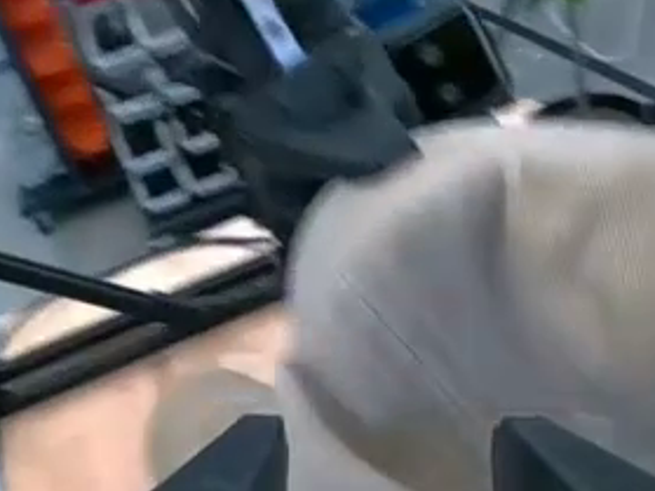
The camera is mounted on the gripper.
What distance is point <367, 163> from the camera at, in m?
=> 0.231 m
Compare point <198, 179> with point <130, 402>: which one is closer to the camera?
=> point <130, 402>
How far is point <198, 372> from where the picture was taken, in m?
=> 0.711 m
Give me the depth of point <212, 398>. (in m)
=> 0.649 m
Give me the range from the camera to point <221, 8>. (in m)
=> 0.292 m
